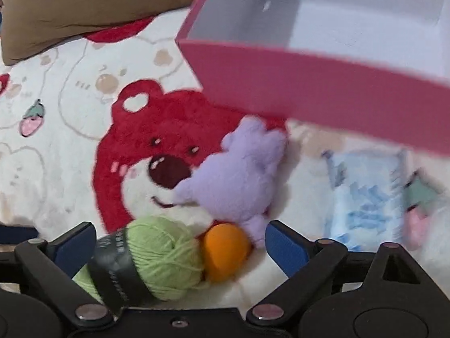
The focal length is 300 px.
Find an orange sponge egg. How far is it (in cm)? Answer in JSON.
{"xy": [226, 246], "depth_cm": 23.6}
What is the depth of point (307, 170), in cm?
26.6
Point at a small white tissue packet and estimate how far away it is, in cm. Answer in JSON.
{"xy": [366, 217], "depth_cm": 20.9}
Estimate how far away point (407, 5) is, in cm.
25.5
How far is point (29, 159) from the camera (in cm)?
40.6
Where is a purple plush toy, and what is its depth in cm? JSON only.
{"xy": [235, 183], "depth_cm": 25.8}
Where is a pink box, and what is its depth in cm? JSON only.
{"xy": [362, 37], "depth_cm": 29.5}
